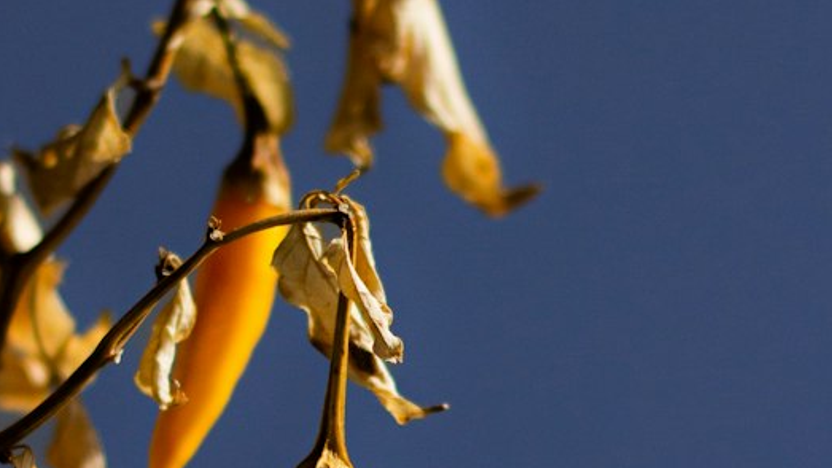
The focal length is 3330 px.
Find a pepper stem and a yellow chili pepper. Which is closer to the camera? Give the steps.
Pepper stem: pixel (336, 392), depth ≈ 42.8 cm
Yellow chili pepper: pixel (225, 303), depth ≈ 51.6 cm
Compare the depths: 42.8 < 51.6
Answer: pepper stem
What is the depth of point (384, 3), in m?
0.511
